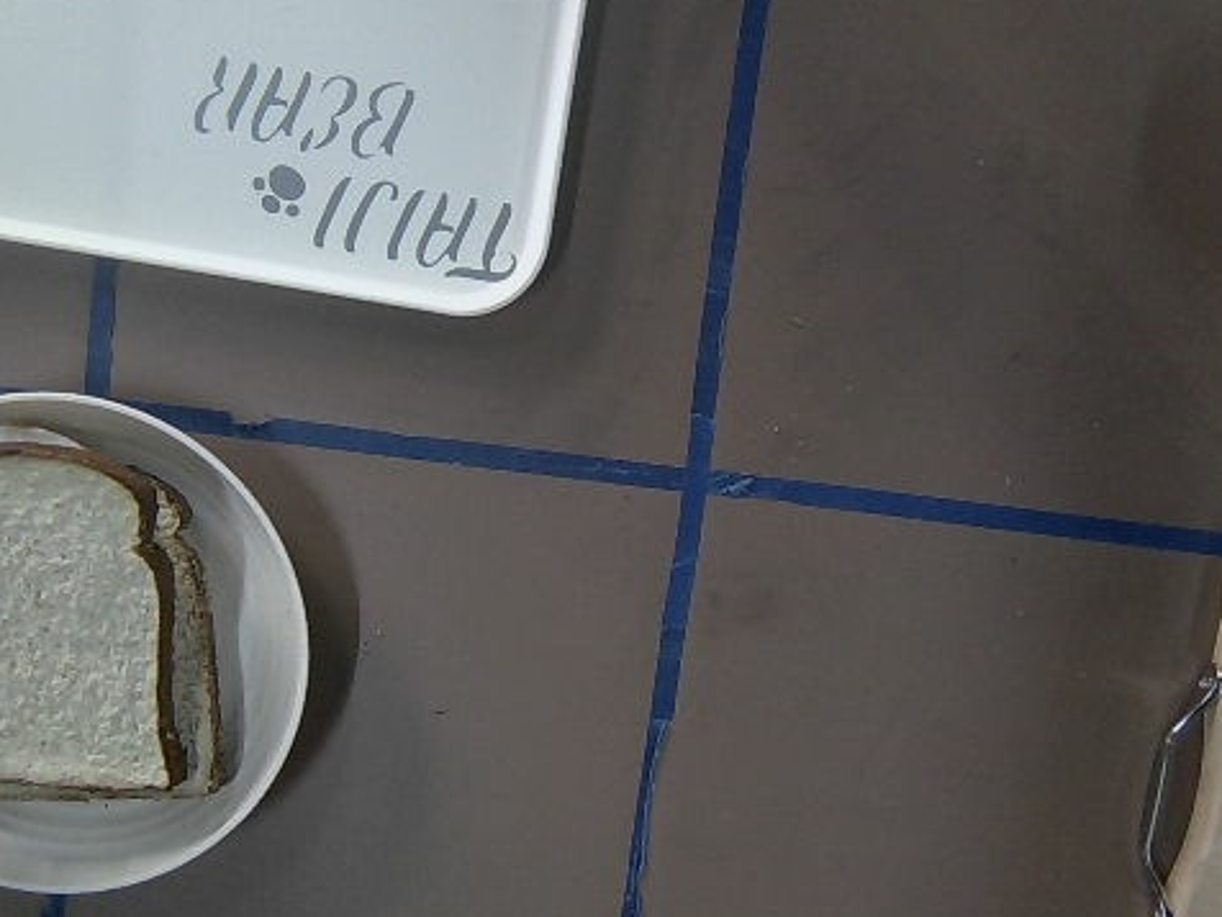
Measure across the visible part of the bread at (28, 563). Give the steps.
Physical size ≈ 13.5 cm
Edges: (22, 441), (41, 785)
Size in the image = √((41 - 22)² + (785 - 441)²) = 345 px
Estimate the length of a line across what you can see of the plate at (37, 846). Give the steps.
Physical size ≈ 19.8 cm
Edges: (56, 394), (56, 892)
Size in the image = 892 - 394 = 498 px
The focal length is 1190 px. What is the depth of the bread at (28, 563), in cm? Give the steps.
Depth = focal length · physical size / size in the image = 1190 · 13.5 / 345 = 46.6 cm
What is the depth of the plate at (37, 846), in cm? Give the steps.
Depth = focal length · physical size / size in the image = 1190 · 19.8 / 498 = 47.3 cm
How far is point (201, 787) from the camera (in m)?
0.47
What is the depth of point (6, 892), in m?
0.50
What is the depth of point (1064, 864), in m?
0.51
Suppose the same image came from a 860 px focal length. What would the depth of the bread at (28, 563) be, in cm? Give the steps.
Depth = focal length · physical size / size in the image = 860 · 13.5 / 345 = 33.7 cm
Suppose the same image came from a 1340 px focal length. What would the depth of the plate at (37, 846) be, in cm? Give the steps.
Depth = focal length · physical size / size in the image = 1340 · 19.8 / 498 = 53.3 cm
